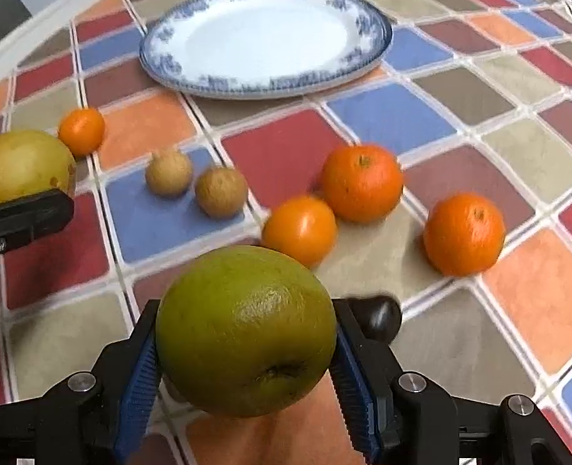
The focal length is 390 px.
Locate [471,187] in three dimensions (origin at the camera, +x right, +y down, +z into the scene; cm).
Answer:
(11.0, -2.4, 20.9)

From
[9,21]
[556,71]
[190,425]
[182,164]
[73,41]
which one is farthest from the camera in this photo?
[9,21]

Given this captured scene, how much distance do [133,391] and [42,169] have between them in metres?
0.10

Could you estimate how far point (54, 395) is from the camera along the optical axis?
66mm

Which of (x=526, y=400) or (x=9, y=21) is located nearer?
(x=526, y=400)

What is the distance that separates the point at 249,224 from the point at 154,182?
56 millimetres

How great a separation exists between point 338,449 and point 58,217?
142 millimetres

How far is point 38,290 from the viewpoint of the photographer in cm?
17.6

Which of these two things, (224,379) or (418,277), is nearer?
(224,379)

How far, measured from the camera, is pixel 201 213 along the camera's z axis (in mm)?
203

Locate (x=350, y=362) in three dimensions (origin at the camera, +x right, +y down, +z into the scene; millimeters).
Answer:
(16, 31, 89)

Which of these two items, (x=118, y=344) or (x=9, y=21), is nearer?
(x=118, y=344)

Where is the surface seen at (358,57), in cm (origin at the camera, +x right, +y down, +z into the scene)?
(5.7, -12.9, 26.5)

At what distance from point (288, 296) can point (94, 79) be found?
0.30 meters

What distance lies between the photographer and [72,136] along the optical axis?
215 mm

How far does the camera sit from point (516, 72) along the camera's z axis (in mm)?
282

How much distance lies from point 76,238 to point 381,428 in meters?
0.19

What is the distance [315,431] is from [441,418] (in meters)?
0.09

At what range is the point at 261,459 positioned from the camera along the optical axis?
13.4 centimetres

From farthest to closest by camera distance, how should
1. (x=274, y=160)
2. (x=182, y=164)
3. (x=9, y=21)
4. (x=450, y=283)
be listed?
(x=9, y=21), (x=274, y=160), (x=182, y=164), (x=450, y=283)

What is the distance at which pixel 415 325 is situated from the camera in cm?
16.5

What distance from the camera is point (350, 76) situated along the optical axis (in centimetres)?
24.6

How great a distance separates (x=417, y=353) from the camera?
0.517ft
